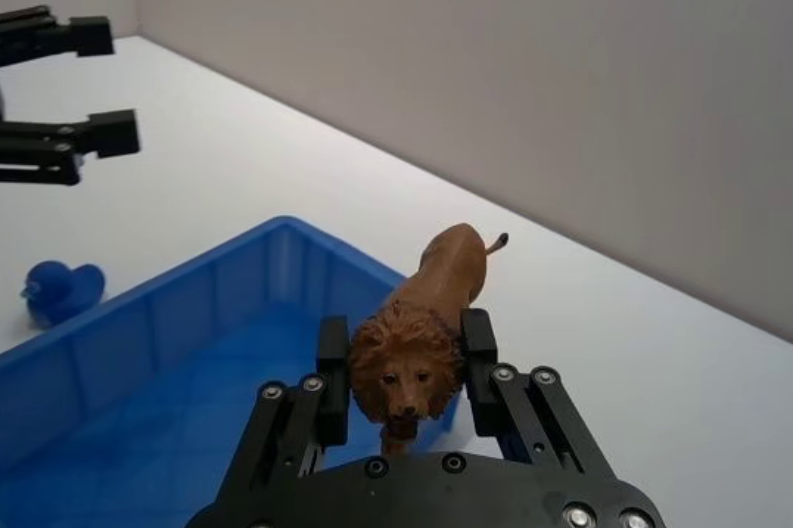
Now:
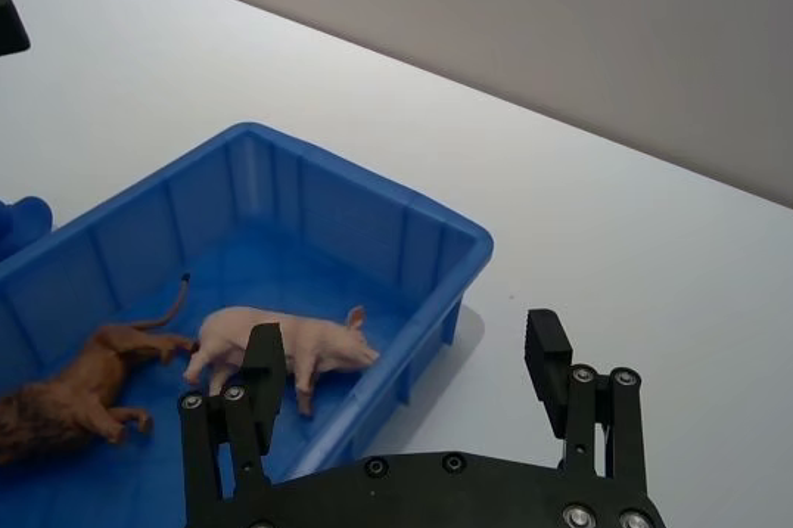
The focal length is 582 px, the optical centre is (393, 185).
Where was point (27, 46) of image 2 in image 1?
[138, 149]
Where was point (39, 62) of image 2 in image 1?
hidden
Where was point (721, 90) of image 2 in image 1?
[712, 221]
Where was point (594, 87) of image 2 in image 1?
[598, 208]
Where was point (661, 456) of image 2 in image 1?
out of view
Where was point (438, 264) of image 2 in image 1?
hidden
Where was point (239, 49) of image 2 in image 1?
[279, 147]
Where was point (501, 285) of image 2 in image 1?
hidden
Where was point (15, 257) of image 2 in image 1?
[84, 315]
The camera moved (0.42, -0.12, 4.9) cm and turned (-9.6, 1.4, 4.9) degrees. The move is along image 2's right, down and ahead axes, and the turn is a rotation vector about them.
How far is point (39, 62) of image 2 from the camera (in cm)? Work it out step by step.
In image 1: hidden, so can't triangulate
Estimated depth ≈ 52.8 cm
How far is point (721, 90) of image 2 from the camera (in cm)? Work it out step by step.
In image 1: (712, 221)
Lens distortion: small
With the camera's turn undone = (712, 221) rotated by (9.6, -1.4, -4.9) degrees = (694, 97)
Shift in x = 694 - 721 = -27 px
Pixels from centre = 694 - 393 = 301 px
Depth = (focal length × move right - pixels from centre × move ahead) / shift = (582 × 0.42 - 301 × 4.9) / (-27) = (244.44 - 1474.9) / (-27) = -1230.46 / (-27) = 45.6 cm
